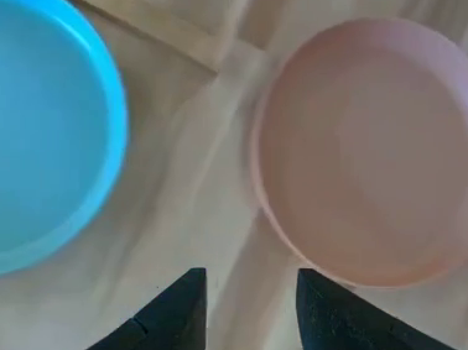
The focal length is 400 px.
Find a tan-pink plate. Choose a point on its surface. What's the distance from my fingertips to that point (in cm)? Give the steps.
Where the fingertips would meet: pixel (257, 287), depth ≈ 11.0 cm
Tan-pink plate: pixel (379, 134), depth ≈ 29.1 cm
Ahead = object depth - fingertip depth = 29.1 - 11.0 = 18.1 cm
Right of the fingertips ≈ 10.6 cm
Down from the fingertips ≈ -8.0 cm
Straight-line distance = √(ahead² + right² + down²) = √(18.1² + 10.6² + (-8.0)²) = 22.4 cm
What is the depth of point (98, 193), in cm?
25.3
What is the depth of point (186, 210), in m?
0.271
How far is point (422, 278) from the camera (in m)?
0.277
